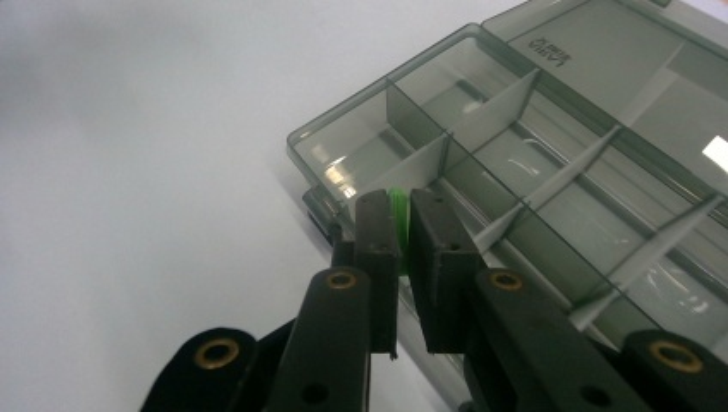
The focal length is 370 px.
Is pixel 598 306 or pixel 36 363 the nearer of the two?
pixel 598 306

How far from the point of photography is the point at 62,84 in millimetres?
280

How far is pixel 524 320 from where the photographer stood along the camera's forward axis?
0.06 meters

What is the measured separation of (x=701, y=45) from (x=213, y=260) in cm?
33.2

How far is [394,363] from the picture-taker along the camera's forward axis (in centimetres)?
17.6

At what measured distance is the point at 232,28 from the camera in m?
0.29

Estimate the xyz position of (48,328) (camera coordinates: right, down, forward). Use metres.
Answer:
(-0.168, 0.066, 0.198)

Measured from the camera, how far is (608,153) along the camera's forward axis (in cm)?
21.1

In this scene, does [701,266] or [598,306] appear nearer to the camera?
[598,306]

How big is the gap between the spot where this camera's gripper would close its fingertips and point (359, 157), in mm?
119

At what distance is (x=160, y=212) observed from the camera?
0.22 meters

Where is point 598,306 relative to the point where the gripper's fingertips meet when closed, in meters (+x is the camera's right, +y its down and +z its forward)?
(0.082, 0.032, 0.031)

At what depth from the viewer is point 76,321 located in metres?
0.20

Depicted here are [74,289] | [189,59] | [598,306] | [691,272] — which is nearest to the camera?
[598,306]

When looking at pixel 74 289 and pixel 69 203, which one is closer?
pixel 74 289

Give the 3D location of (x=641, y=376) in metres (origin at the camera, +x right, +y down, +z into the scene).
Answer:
(0.039, 0.024, 0.053)

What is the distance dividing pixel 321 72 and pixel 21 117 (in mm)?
221

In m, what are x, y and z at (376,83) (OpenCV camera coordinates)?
(0.007, -0.066, 0.200)

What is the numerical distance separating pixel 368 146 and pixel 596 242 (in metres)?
0.13

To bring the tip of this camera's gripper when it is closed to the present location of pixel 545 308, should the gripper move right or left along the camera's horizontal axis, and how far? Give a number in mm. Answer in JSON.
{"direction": "right", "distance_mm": 22}

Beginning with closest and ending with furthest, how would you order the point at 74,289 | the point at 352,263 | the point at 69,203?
1. the point at 352,263
2. the point at 74,289
3. the point at 69,203

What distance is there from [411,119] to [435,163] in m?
0.03

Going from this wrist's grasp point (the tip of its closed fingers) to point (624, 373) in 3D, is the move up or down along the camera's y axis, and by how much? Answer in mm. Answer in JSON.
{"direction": "down", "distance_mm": 19}

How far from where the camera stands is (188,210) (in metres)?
0.22

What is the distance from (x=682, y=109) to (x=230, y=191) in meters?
0.28

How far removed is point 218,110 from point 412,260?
21.1cm

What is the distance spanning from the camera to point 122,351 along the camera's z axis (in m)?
0.19
